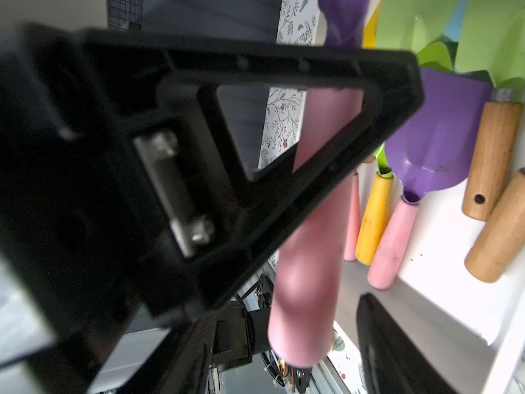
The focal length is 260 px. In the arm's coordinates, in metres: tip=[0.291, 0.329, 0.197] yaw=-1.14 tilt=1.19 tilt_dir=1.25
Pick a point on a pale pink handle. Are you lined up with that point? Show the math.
Pale pink handle: at (310, 273)
Going straight down, the gripper lands at: (506, 272)
Error right in the image ≈ 0.020 m, ignoring height (the point only appears left of the landing spot because of the viewpoint)
Error up in the image ≈ 0.015 m
Image right, in the arm's axes = (cos(yaw), sin(yaw)) = (cos(-1.14), sin(-1.14)) = (0.418, -0.909)
Image up, in the arm's axes = (-sin(yaw), cos(yaw)) = (0.909, 0.418)
Move = error right * image right + error up * image up = 0.020 * (0.418, -0.909) + 0.015 * (0.909, 0.418) = (0.022, -0.012) m
New position = tip + move = (0.291, 0.329) + (0.022, -0.012) = (0.313, 0.317) m
Length of the move = sqrt(0.022^2 + (-0.012)^2) = 0.025 m
Lined up (within 0.02 m)? 0.025 >= 0.02, so no
